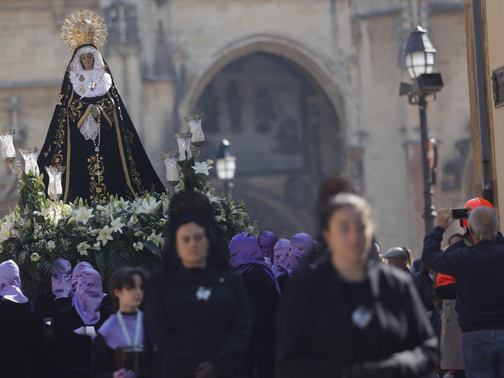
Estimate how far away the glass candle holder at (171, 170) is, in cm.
1751.6
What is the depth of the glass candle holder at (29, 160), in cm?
1776.6
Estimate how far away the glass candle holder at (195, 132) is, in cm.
1798.4
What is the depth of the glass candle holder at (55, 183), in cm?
1715.6
